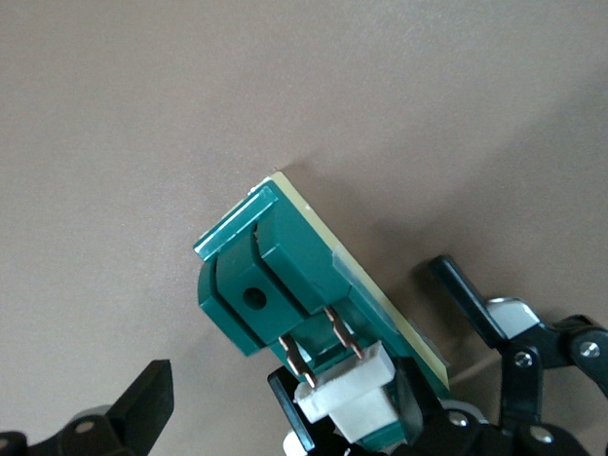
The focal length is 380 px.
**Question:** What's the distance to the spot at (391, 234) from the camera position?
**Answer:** The depth is 16.1 cm.

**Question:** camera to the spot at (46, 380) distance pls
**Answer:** Its depth is about 22.9 cm.

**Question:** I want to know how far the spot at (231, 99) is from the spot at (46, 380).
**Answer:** Approximately 20.6 cm.

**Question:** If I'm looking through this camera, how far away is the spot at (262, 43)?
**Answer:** I'd say 15.0 cm.

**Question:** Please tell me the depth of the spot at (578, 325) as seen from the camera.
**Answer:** It's roughly 13.4 cm from the lens.

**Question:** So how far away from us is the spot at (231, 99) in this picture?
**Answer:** 15.9 cm, roughly.

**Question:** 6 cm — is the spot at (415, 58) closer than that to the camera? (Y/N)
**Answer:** N

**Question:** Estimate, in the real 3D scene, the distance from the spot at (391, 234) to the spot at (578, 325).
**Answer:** Close to 7.5 cm.

